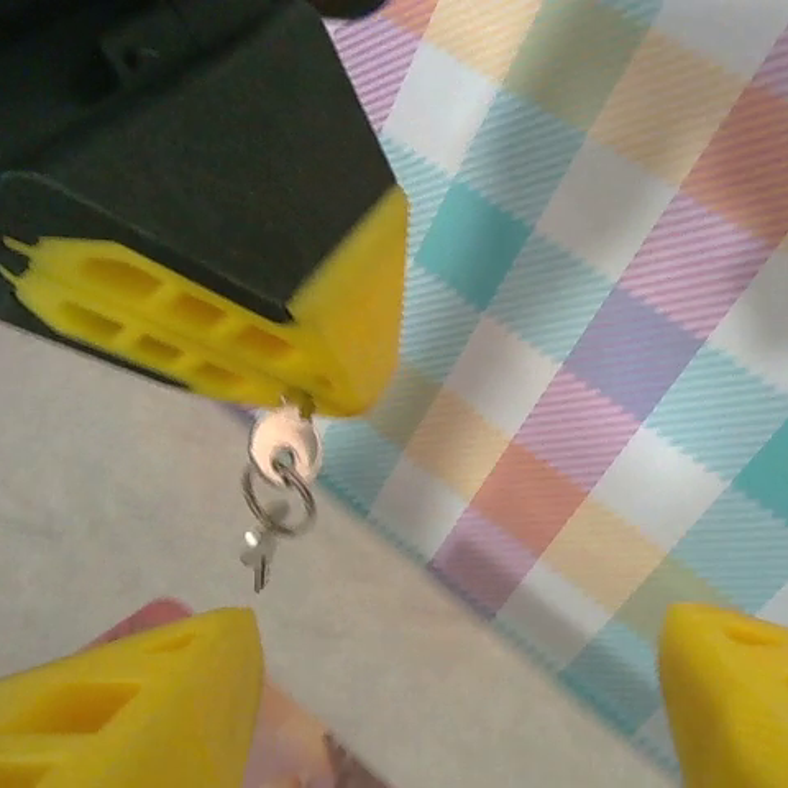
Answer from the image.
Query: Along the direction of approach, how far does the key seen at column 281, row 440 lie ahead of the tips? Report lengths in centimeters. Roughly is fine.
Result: About 4 centimeters
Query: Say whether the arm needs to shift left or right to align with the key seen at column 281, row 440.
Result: Left
